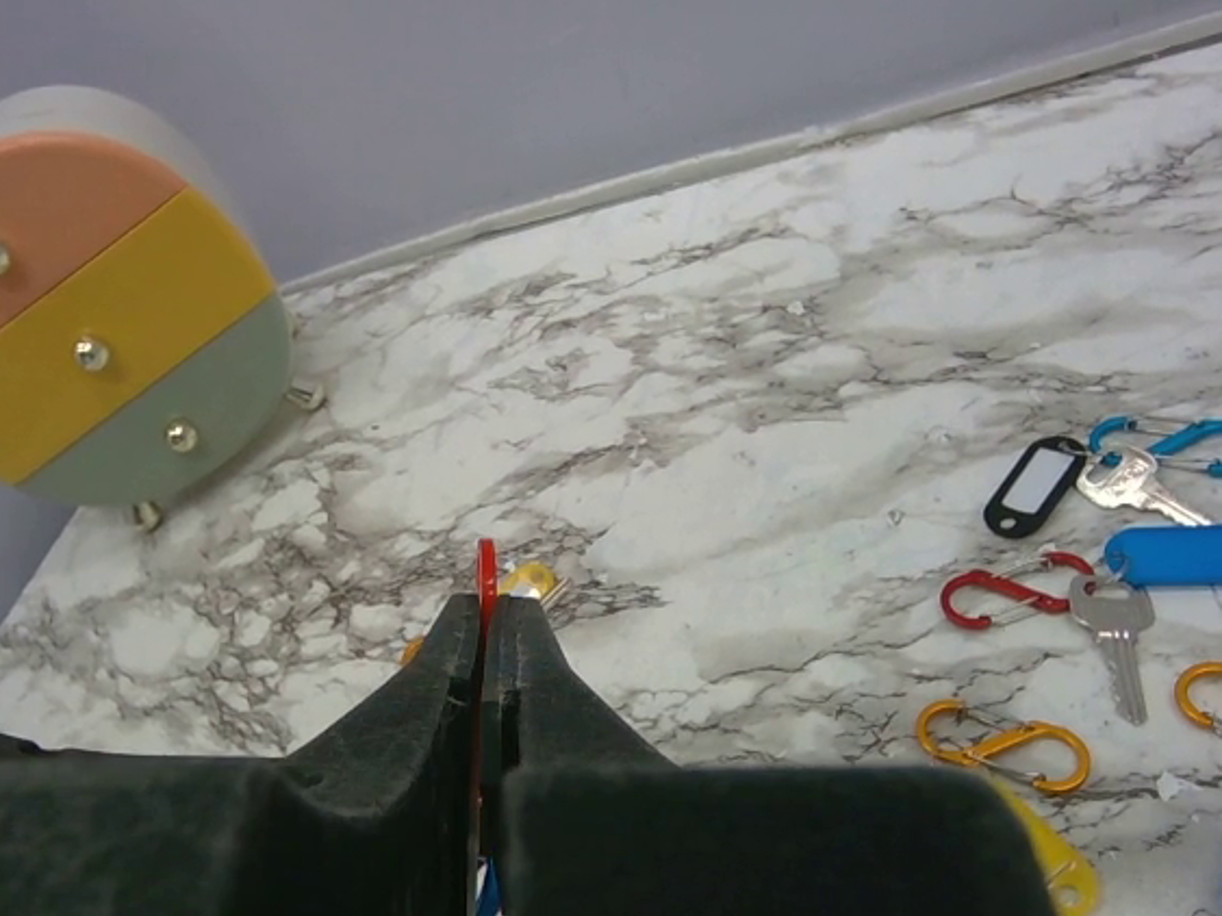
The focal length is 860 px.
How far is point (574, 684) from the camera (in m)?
0.101
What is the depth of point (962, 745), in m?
0.286
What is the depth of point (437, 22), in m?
0.580
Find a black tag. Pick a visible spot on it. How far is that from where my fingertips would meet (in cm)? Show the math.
Where the fingertips would meet: at (492, 612), depth: about 14.9 cm
Black tag: at (1032, 491), depth: about 32.7 cm
Ahead = object depth - fingertip depth = 32.7 - 14.9 = 17.8 cm
Right of the fingertips: about 20.0 cm
Down from the fingertips: about -2.4 cm
Straight-line distance = sqrt(ahead^2 + right^2 + down^2) = sqrt(17.8^2 + 20.0^2 + (-2.4)^2) = 26.9 cm
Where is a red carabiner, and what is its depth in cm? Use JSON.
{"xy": [1032, 600], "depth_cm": 29.9}
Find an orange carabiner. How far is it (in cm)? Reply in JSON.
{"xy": [988, 743], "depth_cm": 27.9}
